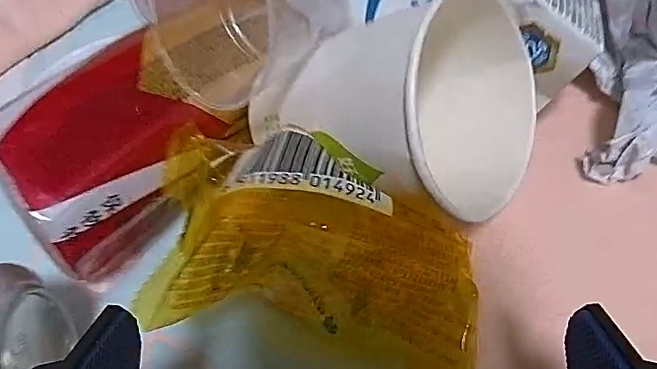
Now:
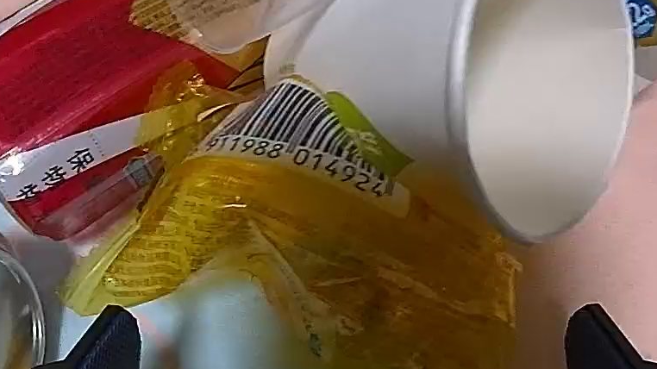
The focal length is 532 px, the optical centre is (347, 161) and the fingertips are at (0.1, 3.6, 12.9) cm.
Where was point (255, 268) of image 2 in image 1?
[279, 273]
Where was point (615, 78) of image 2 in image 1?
[521, 99]
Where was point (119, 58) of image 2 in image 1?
[135, 118]
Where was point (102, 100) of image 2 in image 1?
[127, 153]
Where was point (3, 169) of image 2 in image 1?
[48, 216]
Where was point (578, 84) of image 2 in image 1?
[495, 107]
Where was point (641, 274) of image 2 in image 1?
[560, 244]
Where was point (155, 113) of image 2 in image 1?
[170, 161]
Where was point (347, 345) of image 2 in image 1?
[358, 318]
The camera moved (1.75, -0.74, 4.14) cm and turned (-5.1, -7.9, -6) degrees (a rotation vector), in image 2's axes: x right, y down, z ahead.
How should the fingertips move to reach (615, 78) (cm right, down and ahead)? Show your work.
Match in image 1: (521, 99)
Lens distortion: too large to triangulate
Depth by eye ≈ 12.2 cm
Right of the camera ≈ 6.8 cm
Down from the camera ≈ -2.1 cm
Offset = (right, down, depth) − fingertips = (6.8, -2.1, 12.2) − (0.1, 3.6, 12.9) = (6.7, -5.7, -0.7) cm
Between the fingers? no
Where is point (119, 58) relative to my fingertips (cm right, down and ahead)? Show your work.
Match in image 1: (135, 118)
Lens distortion: large, but it has little effect on this depth
With the camera's turn undone = (135, 118) rotated by (5.1, 7.9, 6) degrees = (222, 55)
Shift in x = 222 − 119 = 103 px
Pixels from centre = 222 − 347 = -125 px
Depth = (focal length × move right − pixels from centre × move ahead) / shift = (532 × 1.75 − (-125) × 4.14) / 103 = (931 − (-517.5)) / 103 = 1448.5 / 103 = 14.1 cm
Right of the camera ≈ -6.6 cm
Down from the camera ≈ -3.0 cm
Offset = (right, down, depth) − fingertips = (-6.6, -3.0, 14.1) − (0.1, 3.6, 12.9) = (-6.7, -6.6, 1.2) cm
Between the fingers? no
